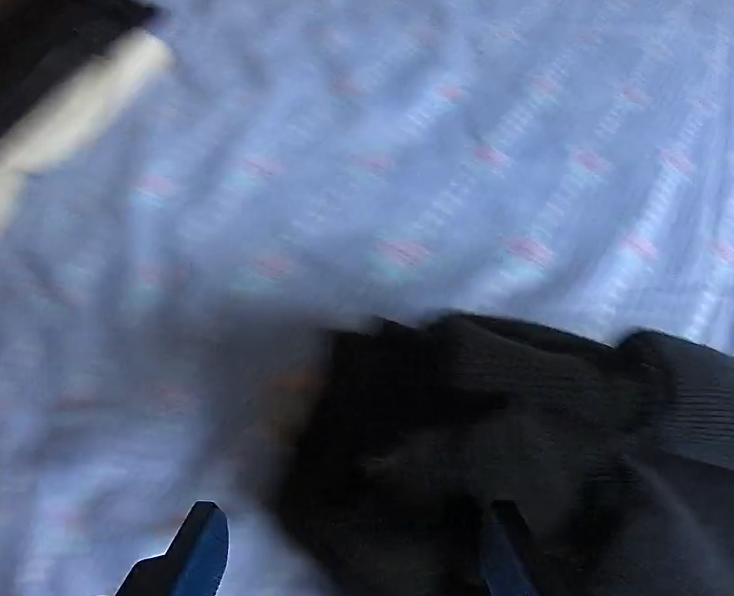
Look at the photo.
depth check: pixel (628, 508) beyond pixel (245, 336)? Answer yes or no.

no

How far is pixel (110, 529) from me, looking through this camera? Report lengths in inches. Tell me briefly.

Pixel (110, 529) lies at roughly 8.6 inches from the camera.

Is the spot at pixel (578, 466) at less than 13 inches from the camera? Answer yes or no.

yes

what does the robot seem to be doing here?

handling or picking up clothing

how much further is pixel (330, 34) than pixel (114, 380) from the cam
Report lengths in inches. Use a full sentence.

Pixel (330, 34) is more remote from the camera than pixel (114, 380) by 4.7 inches.

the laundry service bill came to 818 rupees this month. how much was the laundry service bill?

818 rupees

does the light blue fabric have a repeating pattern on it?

yes, it has rows of small reddish marks and pale patterning.

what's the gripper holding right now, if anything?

nothing clearly held, it's just over some dark fabric

